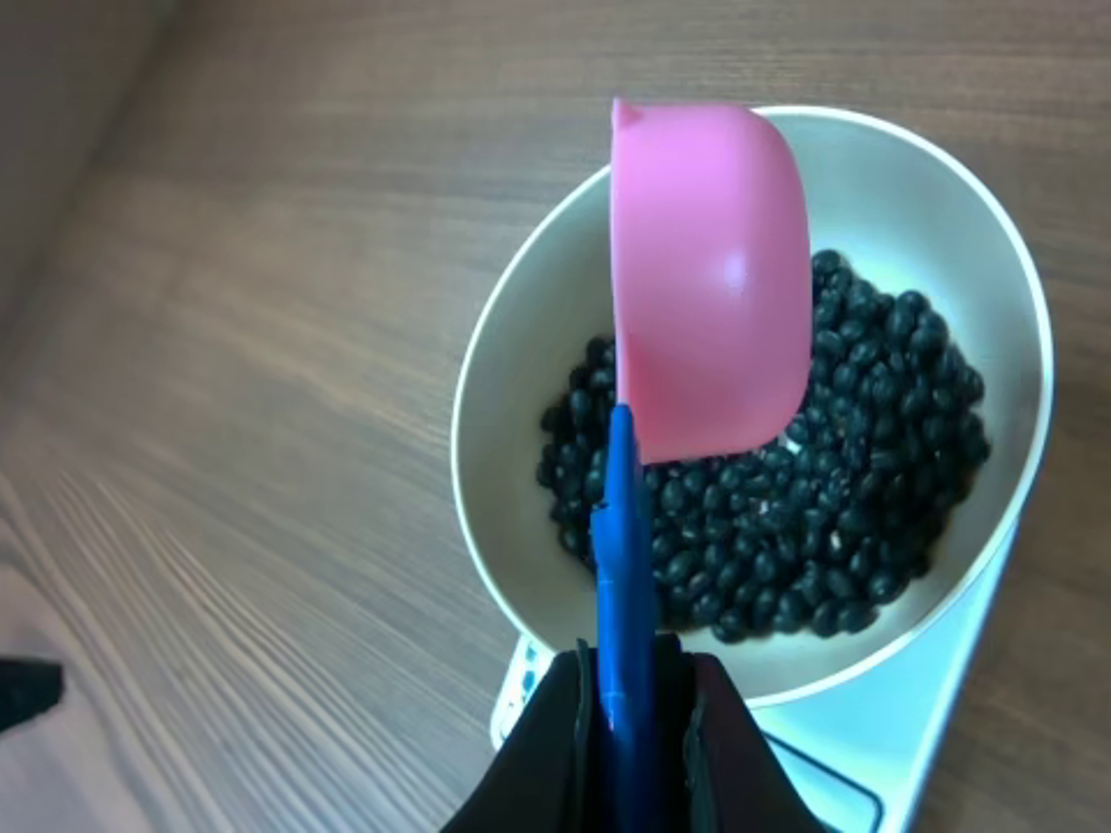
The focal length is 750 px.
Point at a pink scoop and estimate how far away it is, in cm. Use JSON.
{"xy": [709, 223], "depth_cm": 12.5}
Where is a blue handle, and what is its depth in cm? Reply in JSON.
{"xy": [621, 517], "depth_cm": 9.3}
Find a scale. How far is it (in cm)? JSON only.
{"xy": [852, 736], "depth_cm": 22.9}
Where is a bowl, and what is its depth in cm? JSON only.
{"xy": [906, 211], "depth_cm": 21.4}
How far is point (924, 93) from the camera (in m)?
0.31
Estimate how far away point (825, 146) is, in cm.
21.3
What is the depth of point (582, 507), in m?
0.25
